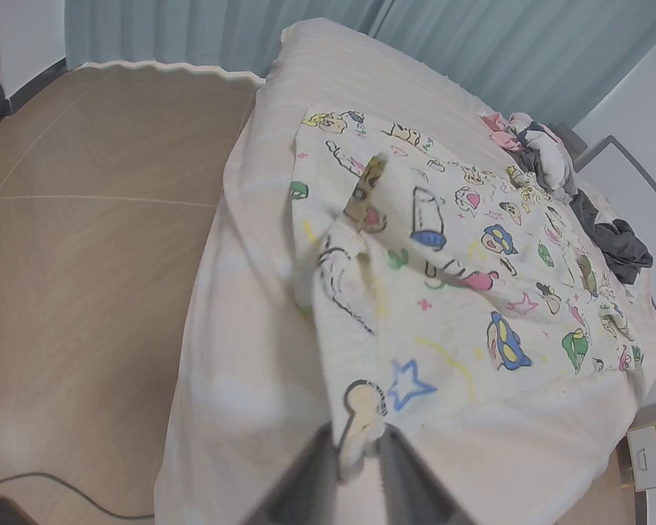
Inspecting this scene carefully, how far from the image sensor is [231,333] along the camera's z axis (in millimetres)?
123

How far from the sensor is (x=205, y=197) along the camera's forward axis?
2.294ft

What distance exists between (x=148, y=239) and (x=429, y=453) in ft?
2.29

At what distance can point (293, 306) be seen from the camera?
13.1cm

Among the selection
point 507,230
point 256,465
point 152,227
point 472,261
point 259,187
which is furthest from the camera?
point 152,227

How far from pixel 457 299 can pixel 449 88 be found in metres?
1.05

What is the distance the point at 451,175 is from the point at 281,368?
0.924ft

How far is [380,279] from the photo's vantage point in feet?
0.38

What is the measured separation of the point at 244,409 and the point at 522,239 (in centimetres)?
32.2

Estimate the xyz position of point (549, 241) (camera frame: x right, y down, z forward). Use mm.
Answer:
(329, -41, 304)

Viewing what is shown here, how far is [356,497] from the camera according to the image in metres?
0.08

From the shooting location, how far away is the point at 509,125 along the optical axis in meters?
0.61

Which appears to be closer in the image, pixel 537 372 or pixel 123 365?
pixel 537 372

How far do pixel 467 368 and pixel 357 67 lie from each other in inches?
23.58

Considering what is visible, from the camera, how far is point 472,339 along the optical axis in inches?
4.50

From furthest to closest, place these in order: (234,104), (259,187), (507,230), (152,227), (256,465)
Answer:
(234,104)
(152,227)
(507,230)
(259,187)
(256,465)

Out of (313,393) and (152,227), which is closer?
(313,393)

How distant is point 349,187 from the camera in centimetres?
18.8

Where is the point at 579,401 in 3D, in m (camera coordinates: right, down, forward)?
(0.226, 0.121, 0.144)

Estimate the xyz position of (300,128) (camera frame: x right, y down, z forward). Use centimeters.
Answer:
(-2.8, -12.9, 23.5)

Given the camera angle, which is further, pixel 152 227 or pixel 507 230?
pixel 152 227

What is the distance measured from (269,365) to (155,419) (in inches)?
17.93

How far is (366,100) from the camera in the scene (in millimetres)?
358
